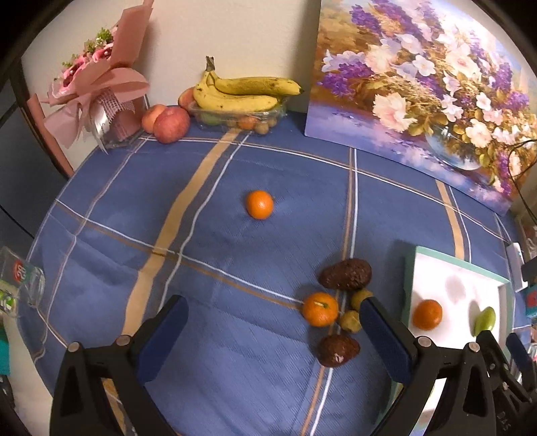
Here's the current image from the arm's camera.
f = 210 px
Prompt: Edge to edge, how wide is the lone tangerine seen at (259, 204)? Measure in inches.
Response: I'd estimate 1.3 in.

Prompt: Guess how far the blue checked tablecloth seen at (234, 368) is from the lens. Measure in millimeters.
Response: 174 mm, roughly.

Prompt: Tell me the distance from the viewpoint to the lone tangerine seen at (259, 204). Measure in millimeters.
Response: Around 240 mm.

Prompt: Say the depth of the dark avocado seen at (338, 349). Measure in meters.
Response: Close to 0.163 m.

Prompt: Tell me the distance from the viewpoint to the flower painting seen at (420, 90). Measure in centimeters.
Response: Its depth is about 21.1 cm.

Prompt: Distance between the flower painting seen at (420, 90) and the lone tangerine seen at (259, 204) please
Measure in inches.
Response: About 13.3 in apart.

